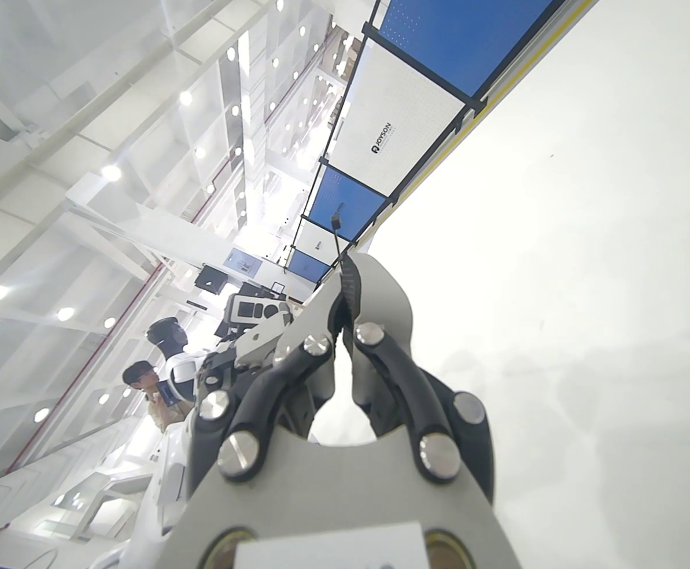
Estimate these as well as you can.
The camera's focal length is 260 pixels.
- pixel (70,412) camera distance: 4.00 m
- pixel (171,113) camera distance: 3.38 m
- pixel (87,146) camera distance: 2.71 m
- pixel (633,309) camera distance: 0.13 m
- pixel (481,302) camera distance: 0.25 m
